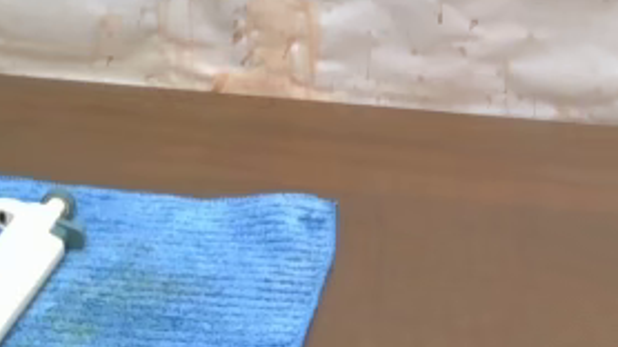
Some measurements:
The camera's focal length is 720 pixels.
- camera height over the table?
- 245 millimeters.
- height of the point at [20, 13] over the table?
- 51 millimeters.
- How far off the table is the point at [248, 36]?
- 46 millimeters.
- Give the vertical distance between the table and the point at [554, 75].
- 36 millimeters.
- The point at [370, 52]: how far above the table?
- 41 millimeters.
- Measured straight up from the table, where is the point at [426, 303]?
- 0 millimeters.
